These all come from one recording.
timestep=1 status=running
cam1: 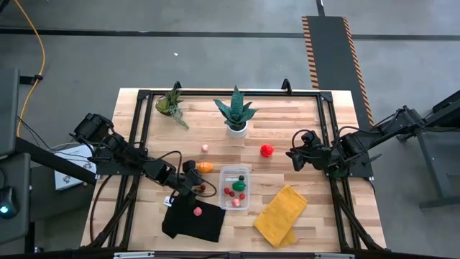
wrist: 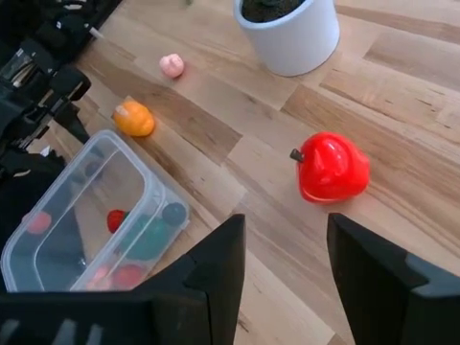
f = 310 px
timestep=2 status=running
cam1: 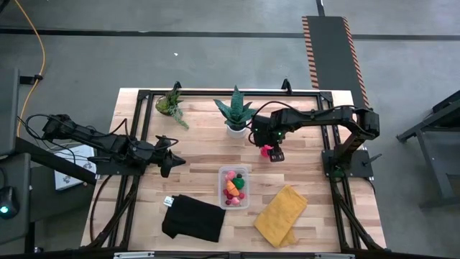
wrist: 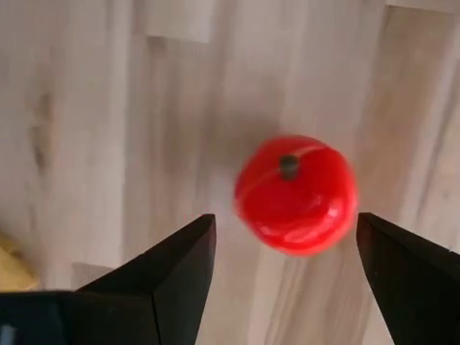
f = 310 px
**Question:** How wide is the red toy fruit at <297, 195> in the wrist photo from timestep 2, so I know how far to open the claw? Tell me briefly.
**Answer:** I'd estimate 5.3 centimetres.

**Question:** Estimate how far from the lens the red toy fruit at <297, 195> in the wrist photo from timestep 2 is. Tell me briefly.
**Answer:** 13.0 centimetres.

